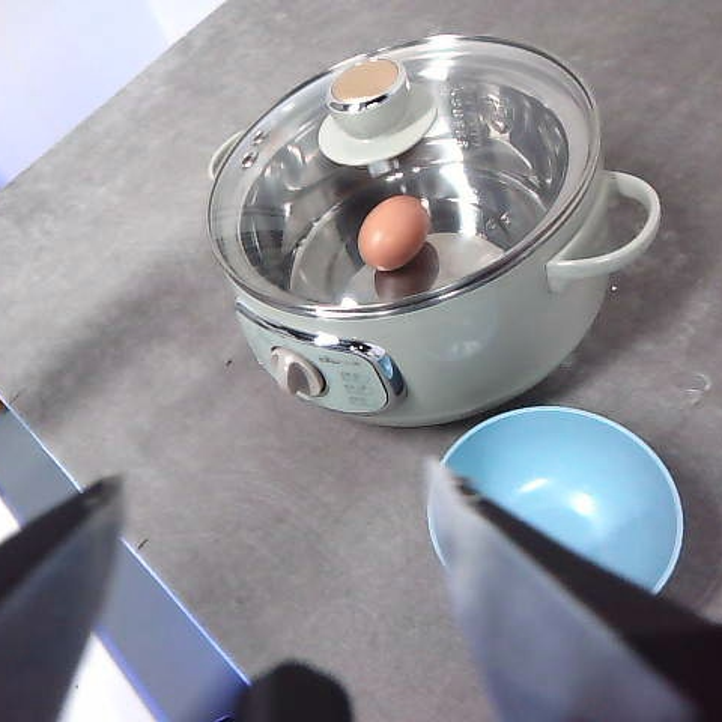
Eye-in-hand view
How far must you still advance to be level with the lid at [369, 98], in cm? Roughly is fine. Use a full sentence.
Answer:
The along-axis distance from the fingertips to the lid at [369, 98] works out to 28 cm.
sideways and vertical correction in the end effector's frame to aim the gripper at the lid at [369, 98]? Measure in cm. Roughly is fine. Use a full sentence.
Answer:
In the gripper frame, pointing the fingers straight at the lid at [369, 98] calls for a shift of 5 cm to the right and 7 cm up.
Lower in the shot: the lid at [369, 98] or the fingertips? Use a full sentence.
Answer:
The fingertips are lower in the shot.
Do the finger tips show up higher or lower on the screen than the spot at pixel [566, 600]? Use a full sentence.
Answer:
The finger tips are higher in the photo.
